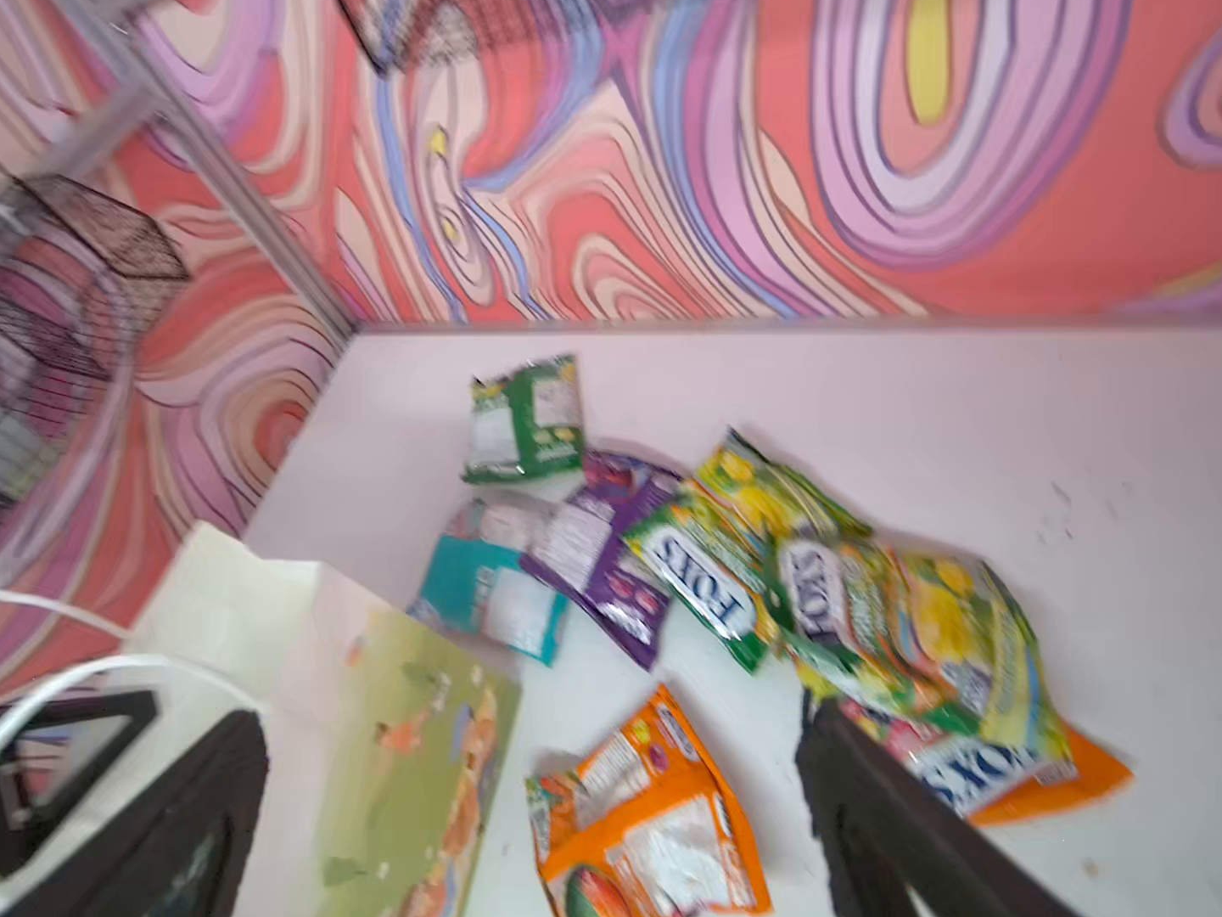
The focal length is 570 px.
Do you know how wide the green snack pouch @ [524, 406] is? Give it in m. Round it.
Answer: 0.12 m.
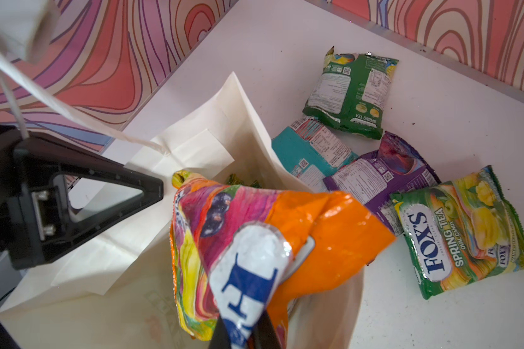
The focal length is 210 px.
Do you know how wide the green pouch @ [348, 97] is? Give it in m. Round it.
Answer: 0.12 m.
